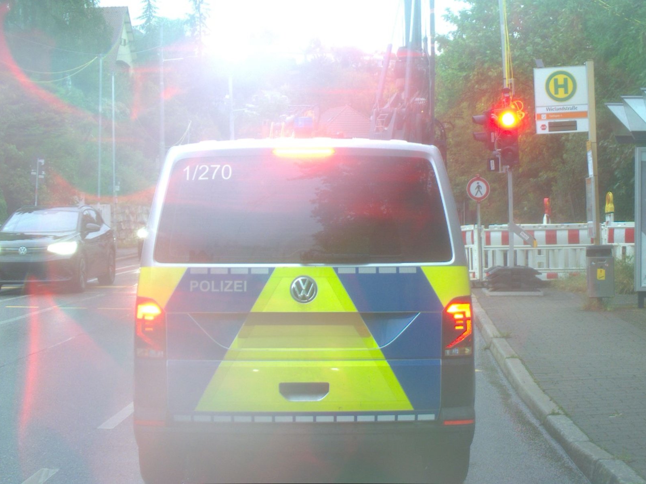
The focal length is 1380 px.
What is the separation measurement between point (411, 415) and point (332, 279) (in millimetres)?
793

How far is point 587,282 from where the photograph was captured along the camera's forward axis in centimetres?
2314

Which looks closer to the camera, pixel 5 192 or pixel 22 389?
pixel 22 389

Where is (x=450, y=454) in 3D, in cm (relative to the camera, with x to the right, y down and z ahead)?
(64, 107, 698)

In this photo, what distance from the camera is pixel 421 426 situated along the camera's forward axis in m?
7.02

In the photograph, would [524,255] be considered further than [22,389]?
Yes

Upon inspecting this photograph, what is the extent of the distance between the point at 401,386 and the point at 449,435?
348 millimetres

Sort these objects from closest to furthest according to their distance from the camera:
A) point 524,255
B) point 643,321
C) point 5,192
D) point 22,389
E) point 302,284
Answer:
point 302,284 < point 22,389 < point 643,321 < point 524,255 < point 5,192

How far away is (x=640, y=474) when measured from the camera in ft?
25.3

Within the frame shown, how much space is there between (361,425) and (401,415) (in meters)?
0.20

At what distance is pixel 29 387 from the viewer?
487 inches

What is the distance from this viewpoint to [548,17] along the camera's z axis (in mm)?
32464

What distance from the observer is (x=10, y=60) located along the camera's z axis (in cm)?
4729

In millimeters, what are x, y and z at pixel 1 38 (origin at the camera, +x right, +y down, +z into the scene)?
(-11305, -7094, 48449)

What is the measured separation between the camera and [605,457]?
8.31m

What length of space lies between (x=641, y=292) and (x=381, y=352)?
15914mm

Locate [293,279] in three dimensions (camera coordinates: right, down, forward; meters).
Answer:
(-0.15, 0.19, 6.97)

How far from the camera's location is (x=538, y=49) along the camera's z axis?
1274 inches

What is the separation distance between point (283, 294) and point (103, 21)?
2262 inches

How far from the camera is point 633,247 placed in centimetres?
2328

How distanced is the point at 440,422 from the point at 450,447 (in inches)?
5.4

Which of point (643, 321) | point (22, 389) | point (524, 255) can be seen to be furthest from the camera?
point (524, 255)
